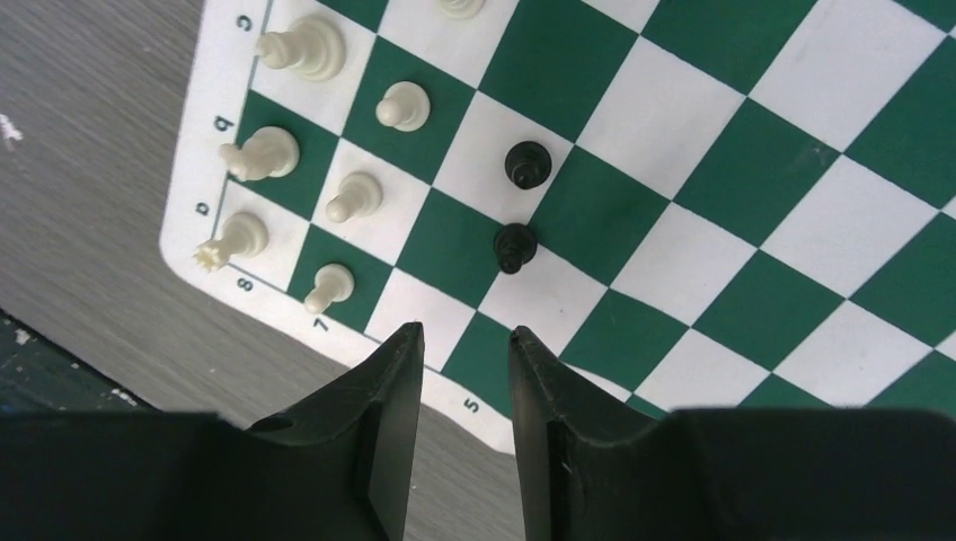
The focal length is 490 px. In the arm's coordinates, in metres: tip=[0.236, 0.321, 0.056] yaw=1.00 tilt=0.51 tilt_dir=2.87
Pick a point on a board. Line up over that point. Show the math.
Board: pixel (735, 281)
Where the gripper would land: (482, 280)
Offset right in the picture ≈ 0.091 m
Offset up in the picture ≈ 0.006 m
Picture right, in the arm's axes = (cos(yaw), sin(yaw)) = (cos(1.00), sin(1.00)) = (0.540, 0.841)
Picture up, in the arm's axes = (-sin(yaw), cos(yaw)) = (-0.841, 0.540)
Move = offset right × picture right + offset up × picture up = 0.091 × (0.540, 0.841) + 0.006 × (-0.841, 0.540) = (0.044, 0.080) m
New position = tip + move = (0.236, 0.321) + (0.044, 0.080) = (0.280, 0.401) m
Distance to move = √(0.044² + 0.080²) = 0.091 m
Lined up already (within 0.02 m)? 0.091 ≥ 0.02, so no
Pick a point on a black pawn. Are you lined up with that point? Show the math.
Black pawn: pixel (529, 158)
Where the gripper would land: (482, 280)
Offset right in the picture ≈ 0.016 m
Offset up in the picture ≈ 0.047 m
Picture right, in the arm's axes = (cos(yaw), sin(yaw)) = (cos(1.00), sin(1.00)) = (0.540, 0.841)
Picture up, in the arm's axes = (-sin(yaw), cos(yaw)) = (-0.841, 0.540)
Move = offset right × picture right + offset up × picture up = 0.016 × (0.540, 0.841) + 0.047 × (-0.841, 0.540) = (-0.031, 0.039) m
New position = tip + move = (0.236, 0.321) + (-0.031, 0.039) = (0.205, 0.360) m
Distance to move = √((-0.031)² + 0.039²) = 0.050 m
Lined up (within 0.02 m)? 0.050 ≥ 0.02, so no
